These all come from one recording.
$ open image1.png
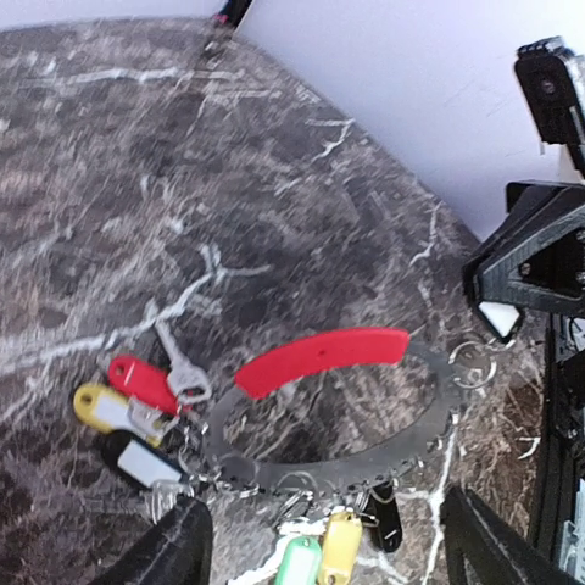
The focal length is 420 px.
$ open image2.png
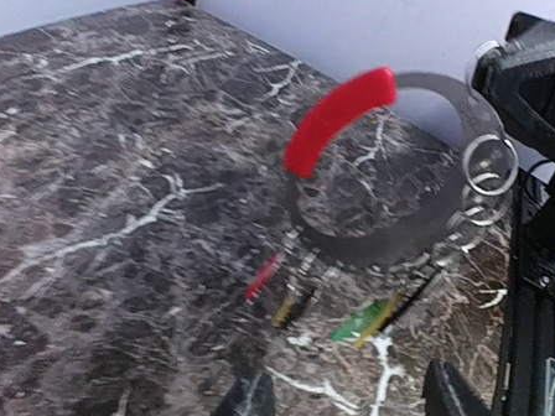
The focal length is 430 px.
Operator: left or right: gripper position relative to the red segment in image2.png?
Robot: Left
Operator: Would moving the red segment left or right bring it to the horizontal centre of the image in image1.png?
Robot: Right
